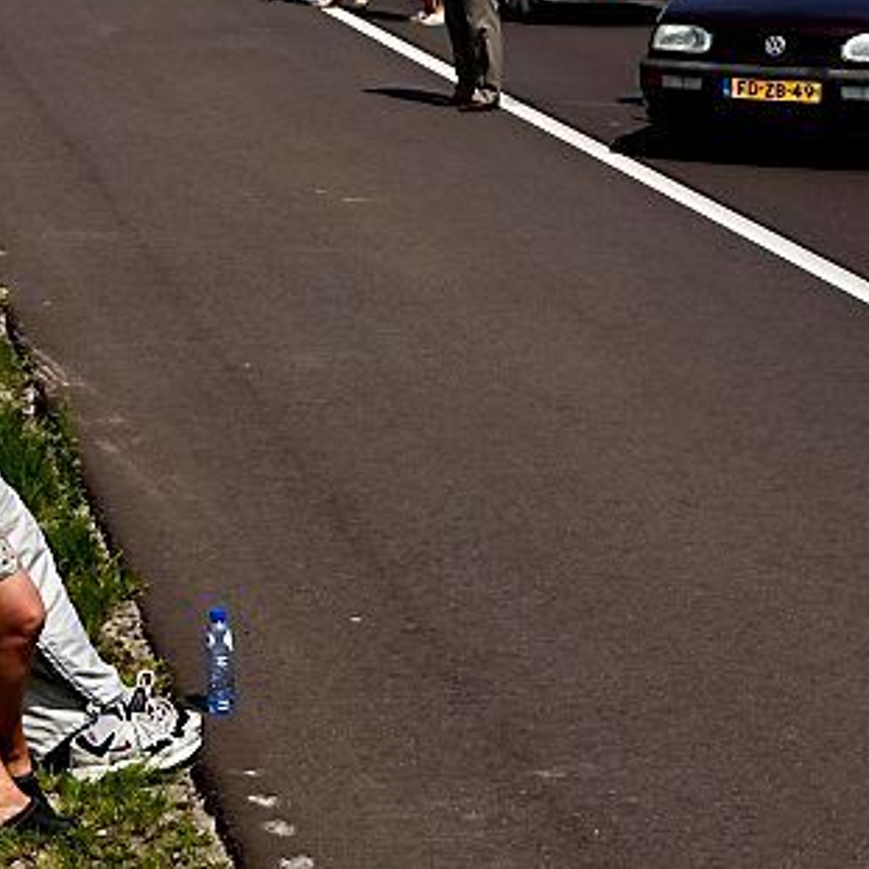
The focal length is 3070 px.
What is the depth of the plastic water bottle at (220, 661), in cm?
699.2
